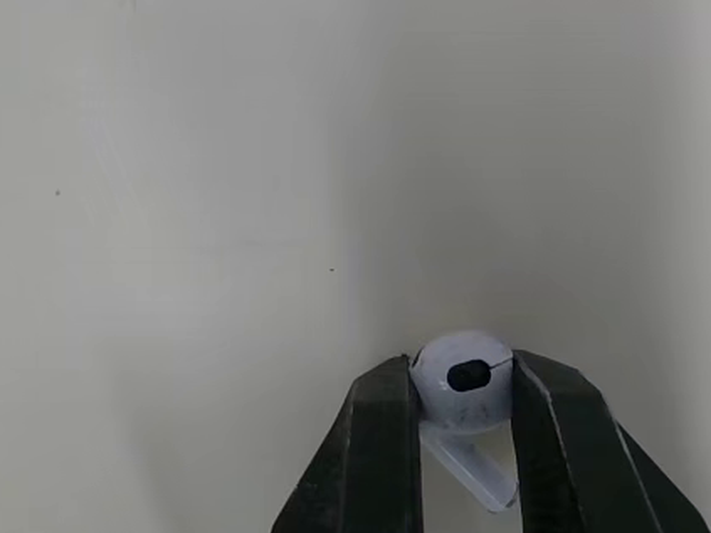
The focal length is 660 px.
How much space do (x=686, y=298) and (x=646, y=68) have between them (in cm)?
3.6

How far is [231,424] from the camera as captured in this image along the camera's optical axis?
0.341 ft

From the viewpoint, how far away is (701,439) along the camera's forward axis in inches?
4.09

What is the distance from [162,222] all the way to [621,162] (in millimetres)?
68

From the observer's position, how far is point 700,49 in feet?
0.305

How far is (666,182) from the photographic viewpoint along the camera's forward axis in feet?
0.317

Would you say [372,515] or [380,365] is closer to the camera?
[372,515]

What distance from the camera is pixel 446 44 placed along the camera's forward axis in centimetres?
9.3

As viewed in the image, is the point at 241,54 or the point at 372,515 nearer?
the point at 372,515

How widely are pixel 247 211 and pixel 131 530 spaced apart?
0.057 meters

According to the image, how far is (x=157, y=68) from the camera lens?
3.69 inches

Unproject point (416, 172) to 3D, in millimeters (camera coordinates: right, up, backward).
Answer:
(9, 13, -96)

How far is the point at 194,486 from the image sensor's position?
10.6cm

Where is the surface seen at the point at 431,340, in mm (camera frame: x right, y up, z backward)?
(12, -11, -98)

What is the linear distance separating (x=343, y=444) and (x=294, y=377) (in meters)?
0.030

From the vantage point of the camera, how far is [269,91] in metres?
0.094

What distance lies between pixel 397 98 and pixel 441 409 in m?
0.044

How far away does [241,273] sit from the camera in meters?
0.099

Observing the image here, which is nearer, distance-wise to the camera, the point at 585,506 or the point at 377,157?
the point at 585,506

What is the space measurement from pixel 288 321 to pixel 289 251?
11mm

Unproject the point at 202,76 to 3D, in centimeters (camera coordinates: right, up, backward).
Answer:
(-2.1, 2.6, -9.4)
